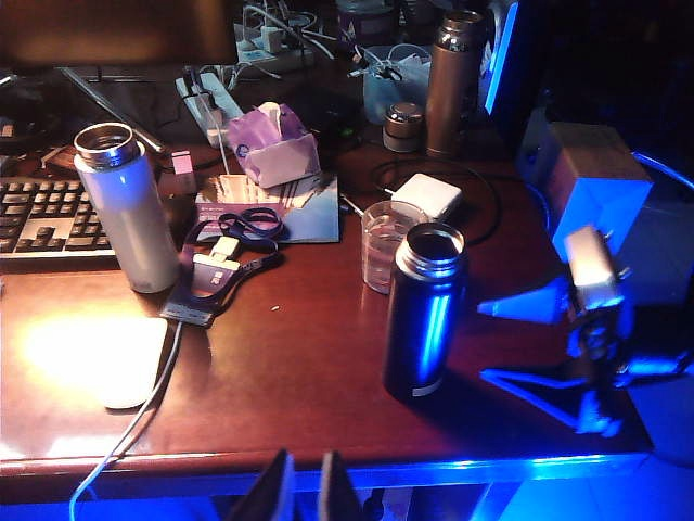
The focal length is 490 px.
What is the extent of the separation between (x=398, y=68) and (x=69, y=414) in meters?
0.715

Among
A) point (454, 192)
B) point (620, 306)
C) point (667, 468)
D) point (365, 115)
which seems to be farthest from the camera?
point (667, 468)

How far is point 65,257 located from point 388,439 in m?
0.462

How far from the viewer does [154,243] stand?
568 millimetres

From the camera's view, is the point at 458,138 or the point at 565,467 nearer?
the point at 565,467

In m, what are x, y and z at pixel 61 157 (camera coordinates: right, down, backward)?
(-0.463, -0.163, -0.777)

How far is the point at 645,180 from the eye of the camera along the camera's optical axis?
0.757 metres

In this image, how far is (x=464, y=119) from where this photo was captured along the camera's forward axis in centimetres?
80.1

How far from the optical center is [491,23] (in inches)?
39.63

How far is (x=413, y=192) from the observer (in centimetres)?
72.1

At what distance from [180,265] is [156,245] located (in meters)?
0.063

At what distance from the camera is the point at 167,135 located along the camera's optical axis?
2.883 ft

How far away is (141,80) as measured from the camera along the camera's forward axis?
102.7 cm

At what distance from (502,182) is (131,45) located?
0.614 m

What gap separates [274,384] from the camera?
522 mm

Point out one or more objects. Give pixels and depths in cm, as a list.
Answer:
- thermos (424, 309): 40.9 cm
- cup (387, 245): 56.3 cm
- bronze bottle (452, 67): 73.8 cm

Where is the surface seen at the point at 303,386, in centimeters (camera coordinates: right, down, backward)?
(-5.6, 13.2, -52.1)

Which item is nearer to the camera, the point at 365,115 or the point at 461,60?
the point at 461,60
